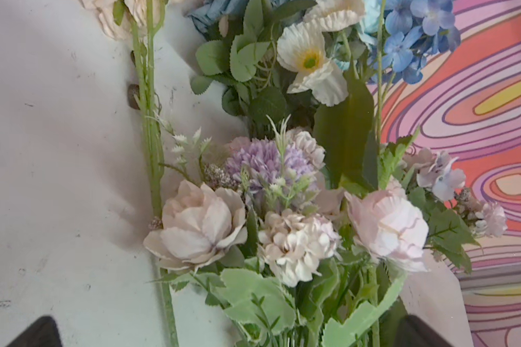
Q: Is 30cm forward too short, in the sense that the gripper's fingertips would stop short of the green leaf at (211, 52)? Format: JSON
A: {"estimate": false}
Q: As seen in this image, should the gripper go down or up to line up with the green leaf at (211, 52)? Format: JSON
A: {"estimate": "up"}
